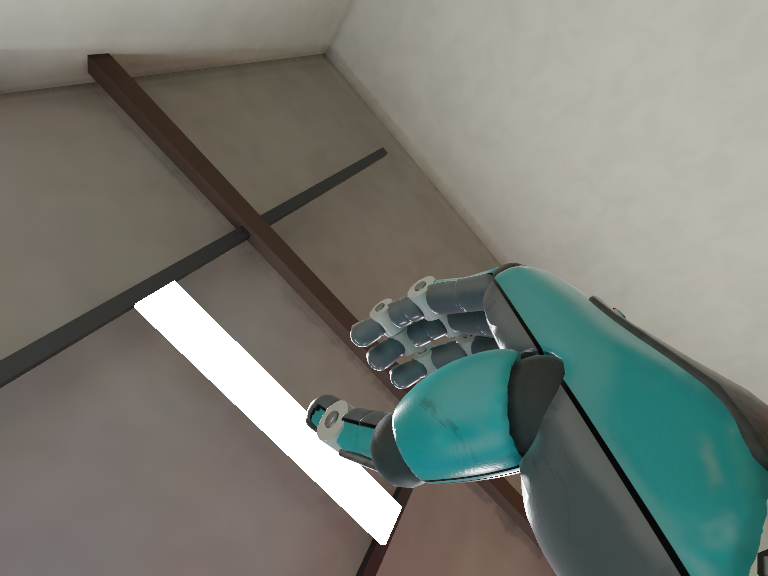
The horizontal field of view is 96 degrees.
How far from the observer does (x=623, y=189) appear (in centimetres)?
426.7

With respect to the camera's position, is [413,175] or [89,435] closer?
[89,435]

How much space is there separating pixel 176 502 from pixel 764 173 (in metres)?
5.937

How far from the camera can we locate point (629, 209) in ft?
14.283

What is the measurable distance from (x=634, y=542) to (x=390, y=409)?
3.383 meters

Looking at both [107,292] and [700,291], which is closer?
[107,292]

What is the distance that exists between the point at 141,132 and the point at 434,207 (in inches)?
139.79

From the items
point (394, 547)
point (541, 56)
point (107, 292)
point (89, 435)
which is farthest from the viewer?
point (541, 56)

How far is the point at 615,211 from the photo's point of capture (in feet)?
14.560

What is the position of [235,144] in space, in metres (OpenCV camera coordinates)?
(-1.462, -1.413, 3.430)

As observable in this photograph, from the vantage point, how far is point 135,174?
2.728 m

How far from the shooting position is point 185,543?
2.024 metres

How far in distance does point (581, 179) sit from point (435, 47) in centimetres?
248.4

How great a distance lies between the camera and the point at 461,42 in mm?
4222

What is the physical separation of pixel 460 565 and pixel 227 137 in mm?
4462

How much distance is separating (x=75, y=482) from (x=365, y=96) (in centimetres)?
525.7

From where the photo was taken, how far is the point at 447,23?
418.4 centimetres

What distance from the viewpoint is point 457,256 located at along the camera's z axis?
4956 millimetres

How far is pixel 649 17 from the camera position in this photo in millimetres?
3391

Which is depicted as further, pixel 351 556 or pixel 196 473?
pixel 351 556

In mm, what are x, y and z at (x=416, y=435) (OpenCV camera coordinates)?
(6, 26, 62)

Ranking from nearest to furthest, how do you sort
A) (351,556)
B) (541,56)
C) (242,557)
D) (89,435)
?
1. (89,435)
2. (242,557)
3. (351,556)
4. (541,56)

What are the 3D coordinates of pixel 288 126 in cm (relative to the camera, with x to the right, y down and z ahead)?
(-109.3, -184.8, 398.6)
